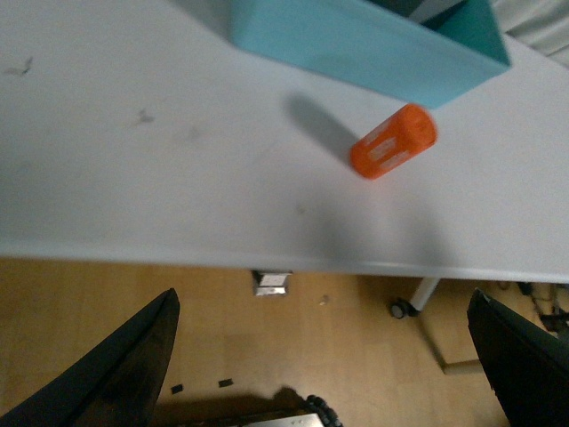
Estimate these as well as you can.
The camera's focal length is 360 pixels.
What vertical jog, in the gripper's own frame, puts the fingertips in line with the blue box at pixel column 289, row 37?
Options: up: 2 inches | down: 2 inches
up: 2 inches
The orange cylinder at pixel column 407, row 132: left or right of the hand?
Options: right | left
right
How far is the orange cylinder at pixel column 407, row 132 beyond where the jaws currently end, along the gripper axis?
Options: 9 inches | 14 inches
9 inches
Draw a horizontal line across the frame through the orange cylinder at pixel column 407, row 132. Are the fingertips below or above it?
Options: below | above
below
